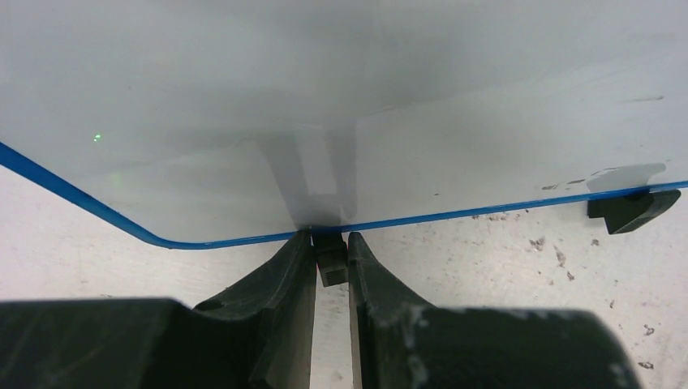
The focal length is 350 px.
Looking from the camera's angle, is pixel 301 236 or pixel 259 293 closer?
pixel 259 293

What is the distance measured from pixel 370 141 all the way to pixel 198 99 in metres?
0.048

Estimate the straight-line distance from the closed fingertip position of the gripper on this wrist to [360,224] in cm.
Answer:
2.3

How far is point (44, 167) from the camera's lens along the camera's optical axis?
0.100m

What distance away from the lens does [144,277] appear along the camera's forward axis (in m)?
0.173

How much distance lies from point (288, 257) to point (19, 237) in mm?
146

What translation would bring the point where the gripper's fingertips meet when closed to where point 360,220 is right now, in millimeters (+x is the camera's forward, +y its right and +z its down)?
(13, 14, -7)

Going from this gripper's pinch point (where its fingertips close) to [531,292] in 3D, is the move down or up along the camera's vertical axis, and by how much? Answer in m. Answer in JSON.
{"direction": "down", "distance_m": 0.035}

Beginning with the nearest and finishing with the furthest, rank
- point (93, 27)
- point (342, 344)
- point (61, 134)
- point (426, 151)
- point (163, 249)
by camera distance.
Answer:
point (93, 27) < point (61, 134) < point (426, 151) < point (163, 249) < point (342, 344)

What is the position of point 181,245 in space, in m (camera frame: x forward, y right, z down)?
(0.168, -0.077, 0.022)

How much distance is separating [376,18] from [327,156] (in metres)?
0.049

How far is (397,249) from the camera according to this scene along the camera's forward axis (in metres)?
0.180

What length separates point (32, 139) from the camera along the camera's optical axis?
0.089 meters

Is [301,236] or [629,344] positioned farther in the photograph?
[629,344]

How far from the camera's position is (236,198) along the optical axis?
132mm

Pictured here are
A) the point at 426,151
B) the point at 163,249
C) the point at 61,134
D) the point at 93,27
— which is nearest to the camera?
the point at 93,27

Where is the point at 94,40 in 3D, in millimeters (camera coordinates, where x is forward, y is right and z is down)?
(66, -47, -30)

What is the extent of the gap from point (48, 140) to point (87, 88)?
0.026 meters

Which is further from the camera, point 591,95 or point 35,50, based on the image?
point 591,95

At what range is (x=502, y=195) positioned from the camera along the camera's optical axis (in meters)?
0.155

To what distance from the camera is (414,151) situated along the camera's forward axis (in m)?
0.111

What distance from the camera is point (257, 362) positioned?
5.5cm

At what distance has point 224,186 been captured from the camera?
0.123m

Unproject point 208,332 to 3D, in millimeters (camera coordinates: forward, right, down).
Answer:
(41, -16, 16)

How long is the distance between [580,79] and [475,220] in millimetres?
101

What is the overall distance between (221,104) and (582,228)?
0.191 meters

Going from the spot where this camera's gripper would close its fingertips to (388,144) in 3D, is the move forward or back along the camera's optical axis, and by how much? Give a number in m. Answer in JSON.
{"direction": "back", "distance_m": 0.043}
